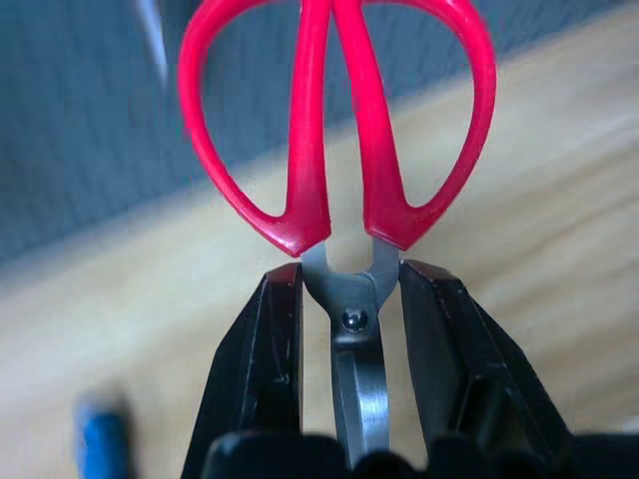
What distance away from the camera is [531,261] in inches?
8.56

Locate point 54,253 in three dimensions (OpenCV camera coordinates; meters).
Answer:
(-0.202, 0.009, 0.298)

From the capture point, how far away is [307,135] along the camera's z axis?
10.0 cm

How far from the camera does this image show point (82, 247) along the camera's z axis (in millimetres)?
302

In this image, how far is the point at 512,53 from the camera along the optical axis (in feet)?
0.999

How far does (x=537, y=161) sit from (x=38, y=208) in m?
0.333

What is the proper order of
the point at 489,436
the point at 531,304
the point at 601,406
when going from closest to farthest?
the point at 489,436
the point at 601,406
the point at 531,304

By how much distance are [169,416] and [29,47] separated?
8.28 inches

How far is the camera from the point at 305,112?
10.1cm

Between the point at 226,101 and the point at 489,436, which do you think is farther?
the point at 226,101

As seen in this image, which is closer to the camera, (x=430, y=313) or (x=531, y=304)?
(x=430, y=313)

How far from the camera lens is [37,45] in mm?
198

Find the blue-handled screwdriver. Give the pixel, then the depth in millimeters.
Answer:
(100, 439), 225 millimeters

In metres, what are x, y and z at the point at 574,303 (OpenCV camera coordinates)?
(0.131, 0.032, 0.200)

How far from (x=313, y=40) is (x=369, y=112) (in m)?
0.024

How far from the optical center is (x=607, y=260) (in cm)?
20.8

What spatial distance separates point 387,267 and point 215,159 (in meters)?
0.053

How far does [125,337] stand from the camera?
0.262m
